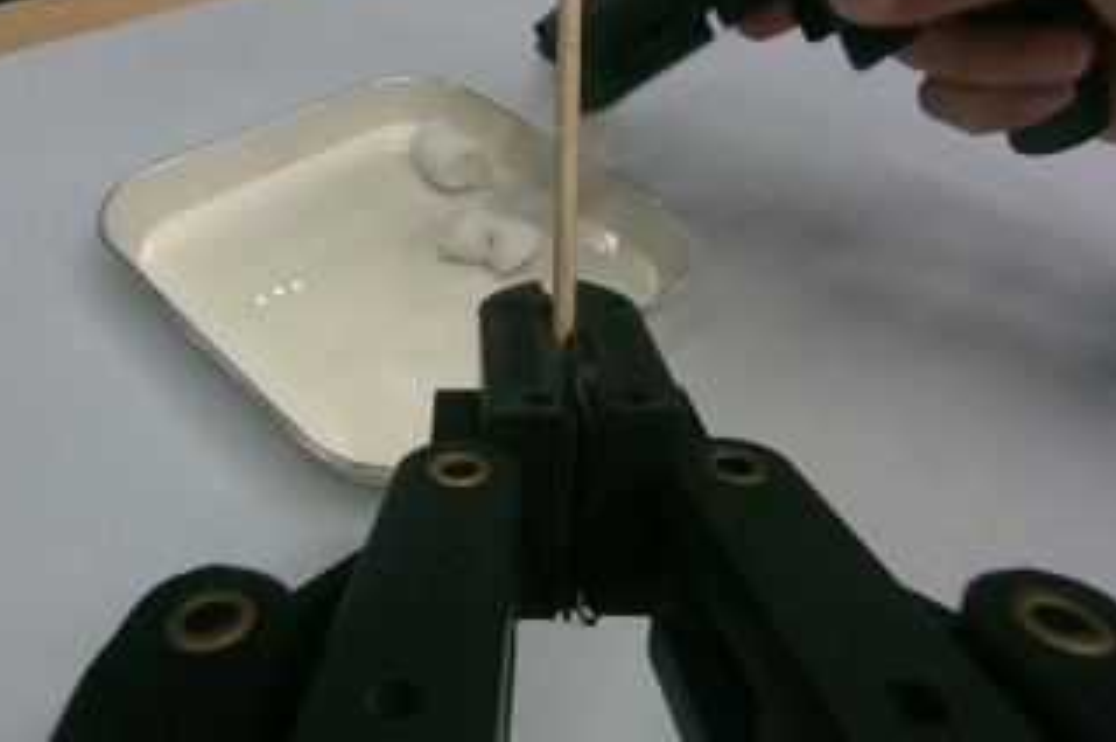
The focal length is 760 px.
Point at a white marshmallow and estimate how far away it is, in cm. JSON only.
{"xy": [449, 159], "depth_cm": 27.8}
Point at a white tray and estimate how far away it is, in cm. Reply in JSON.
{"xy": [274, 229], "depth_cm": 26.1}
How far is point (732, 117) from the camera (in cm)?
34.5
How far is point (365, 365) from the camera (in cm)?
22.2
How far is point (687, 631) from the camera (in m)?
0.07
